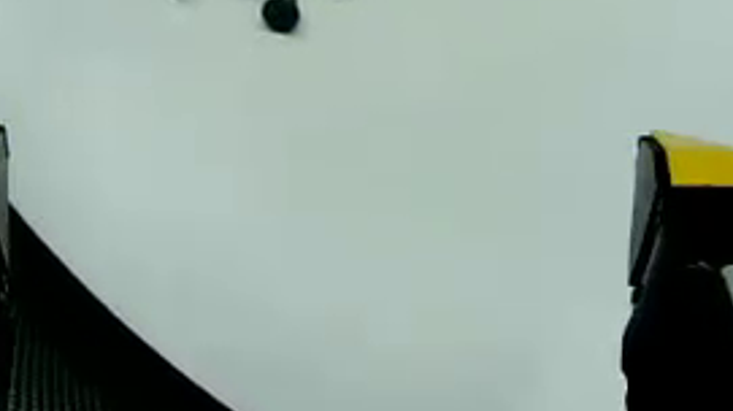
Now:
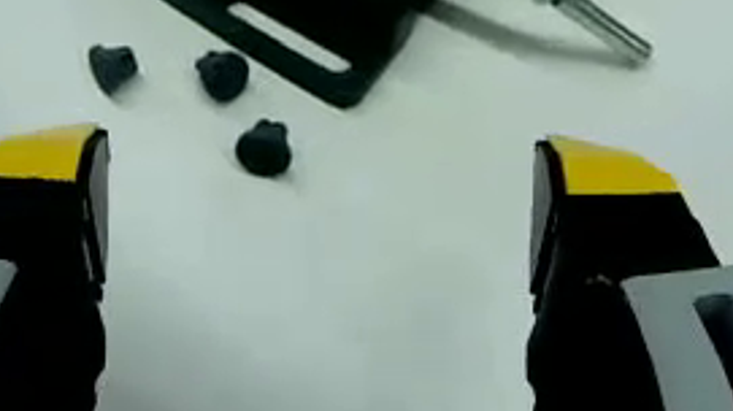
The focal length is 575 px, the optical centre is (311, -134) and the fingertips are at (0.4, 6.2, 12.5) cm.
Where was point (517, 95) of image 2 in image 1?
out of view
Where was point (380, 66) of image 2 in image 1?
out of view
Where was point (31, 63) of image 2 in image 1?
out of view
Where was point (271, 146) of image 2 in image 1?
[284, 5]
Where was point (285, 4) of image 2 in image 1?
out of view
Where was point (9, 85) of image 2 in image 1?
out of view
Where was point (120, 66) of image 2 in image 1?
out of view
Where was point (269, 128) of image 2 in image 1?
out of view
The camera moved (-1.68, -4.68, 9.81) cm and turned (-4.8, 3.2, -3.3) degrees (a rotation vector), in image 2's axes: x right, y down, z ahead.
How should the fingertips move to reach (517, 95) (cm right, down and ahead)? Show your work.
Same point in image 1: out of view, so can't triangulate
Estimated depth ≈ 19.5 cm
Right of the camera ≈ 7.8 cm
Down from the camera ≈ 8.7 cm
Offset = (right, down, depth) − fingertips = (7.8, 8.7, 19.5) − (0.4, 6.2, 12.5) = (7.4, 2.5, 7.0) cm
Between the fingers? no
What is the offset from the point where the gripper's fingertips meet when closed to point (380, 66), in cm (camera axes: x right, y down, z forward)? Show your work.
Same point in image 1: out of view, so can't triangulate
Estimated depth ≈ 20.1 cm
Right of the camera ≈ 2.5 cm
Down from the camera ≈ 7.4 cm
Offset = (right, down, depth) − fingertips = (2.5, 7.4, 20.1) − (0.4, 6.2, 12.5) = (2.1, 1.2, 7.6) cm
Between the fingers? no
